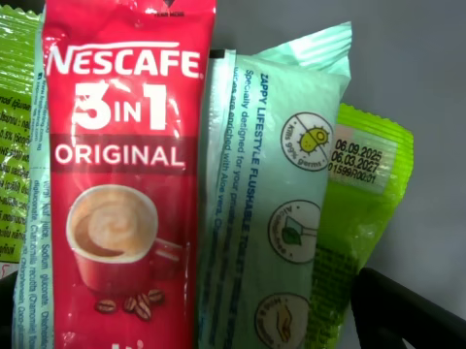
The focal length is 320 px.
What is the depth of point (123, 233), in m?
0.063
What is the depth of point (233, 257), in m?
0.071
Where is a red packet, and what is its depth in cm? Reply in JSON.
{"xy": [125, 47], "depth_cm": 6.3}
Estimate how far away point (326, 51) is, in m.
0.076
